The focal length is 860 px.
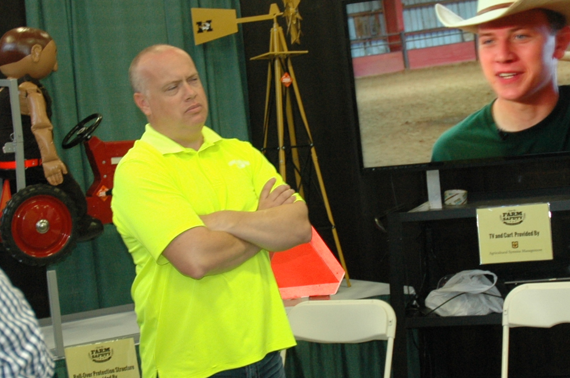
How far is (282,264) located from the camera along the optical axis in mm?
3988

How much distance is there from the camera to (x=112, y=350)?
321 cm

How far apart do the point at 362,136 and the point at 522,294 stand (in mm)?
1088

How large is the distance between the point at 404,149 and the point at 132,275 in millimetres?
1422

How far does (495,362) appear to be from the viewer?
14.7 feet

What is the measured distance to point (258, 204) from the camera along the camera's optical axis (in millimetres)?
2583

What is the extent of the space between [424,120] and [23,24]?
1917 mm

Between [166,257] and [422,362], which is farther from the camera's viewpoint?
[422,362]

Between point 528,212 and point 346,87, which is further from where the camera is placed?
point 346,87

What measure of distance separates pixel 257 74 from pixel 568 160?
63.2 inches

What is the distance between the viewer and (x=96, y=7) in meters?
4.10

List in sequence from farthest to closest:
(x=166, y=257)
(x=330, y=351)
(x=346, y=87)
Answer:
1. (x=346, y=87)
2. (x=330, y=351)
3. (x=166, y=257)

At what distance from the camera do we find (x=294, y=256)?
13.1 feet

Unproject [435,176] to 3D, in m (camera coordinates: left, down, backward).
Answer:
(-0.69, -0.06, -3.98)

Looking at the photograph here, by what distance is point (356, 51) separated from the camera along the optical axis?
162 inches

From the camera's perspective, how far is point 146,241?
7.56ft

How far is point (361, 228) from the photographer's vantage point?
4.65 meters

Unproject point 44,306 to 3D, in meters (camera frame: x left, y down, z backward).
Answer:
(1.09, 0.53, -3.86)

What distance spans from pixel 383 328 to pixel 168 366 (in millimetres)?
1419

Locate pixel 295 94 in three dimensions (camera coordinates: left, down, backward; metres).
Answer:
(-0.05, -0.48, -4.36)

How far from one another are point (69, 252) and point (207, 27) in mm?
1509

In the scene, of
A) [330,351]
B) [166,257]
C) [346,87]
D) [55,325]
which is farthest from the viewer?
[346,87]
